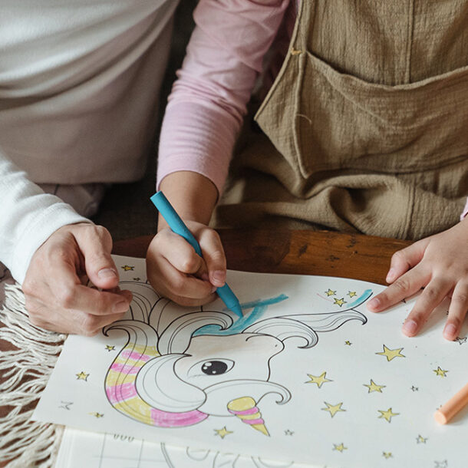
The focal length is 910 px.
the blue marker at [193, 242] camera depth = 64 centimetres
